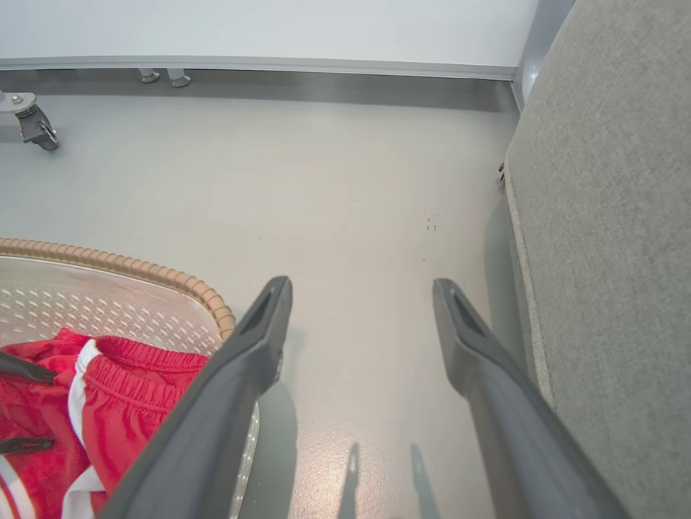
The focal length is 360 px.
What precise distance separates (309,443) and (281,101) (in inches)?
20.74

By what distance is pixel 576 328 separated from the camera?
0.574 feet

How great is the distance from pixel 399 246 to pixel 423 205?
0.244 ft

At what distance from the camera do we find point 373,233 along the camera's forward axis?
424 mm

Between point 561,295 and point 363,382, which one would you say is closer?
point 561,295

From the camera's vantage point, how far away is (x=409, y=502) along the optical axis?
269 mm

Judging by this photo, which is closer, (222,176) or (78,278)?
(78,278)

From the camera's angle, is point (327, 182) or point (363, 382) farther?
point (327, 182)

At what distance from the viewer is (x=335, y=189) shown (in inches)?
18.58

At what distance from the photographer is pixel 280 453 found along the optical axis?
29.3 cm

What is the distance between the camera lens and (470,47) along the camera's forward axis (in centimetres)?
48.3

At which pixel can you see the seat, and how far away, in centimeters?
(666,253), 12.4 centimeters

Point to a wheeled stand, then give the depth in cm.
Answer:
(36, 125), 50.7 cm

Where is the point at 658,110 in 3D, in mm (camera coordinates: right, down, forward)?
(127, -60, 137)

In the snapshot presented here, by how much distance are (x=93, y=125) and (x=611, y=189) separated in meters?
0.718

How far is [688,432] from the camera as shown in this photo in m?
0.106

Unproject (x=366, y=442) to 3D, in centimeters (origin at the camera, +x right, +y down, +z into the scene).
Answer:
(1.7, 15.3, 29.5)

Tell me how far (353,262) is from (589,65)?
0.886ft

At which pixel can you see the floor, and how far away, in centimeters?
(320, 181), 48.1 centimeters

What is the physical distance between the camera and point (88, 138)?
22.10 inches
